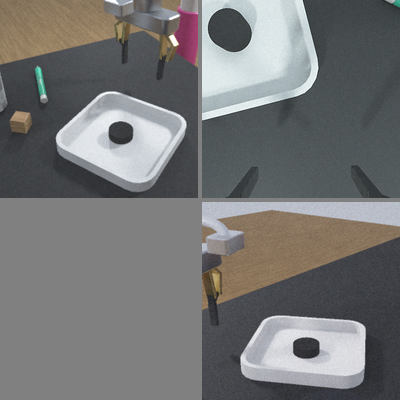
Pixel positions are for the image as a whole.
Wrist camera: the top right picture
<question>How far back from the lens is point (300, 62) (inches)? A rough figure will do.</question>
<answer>The camera is 7 inches from point (300, 62).</answer>
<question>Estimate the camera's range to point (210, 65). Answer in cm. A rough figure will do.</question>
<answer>It's roughly 19 centimeters from the lens.</answer>
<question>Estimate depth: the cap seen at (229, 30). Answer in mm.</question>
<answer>It's 176 millimeters away.</answer>
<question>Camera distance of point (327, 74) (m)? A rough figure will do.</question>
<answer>About 0.19 meters from the camera.</answer>
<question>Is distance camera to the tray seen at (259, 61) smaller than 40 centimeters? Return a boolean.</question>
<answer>True</answer>
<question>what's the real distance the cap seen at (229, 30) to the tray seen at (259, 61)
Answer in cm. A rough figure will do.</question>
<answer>approx 5 centimeters</answer>
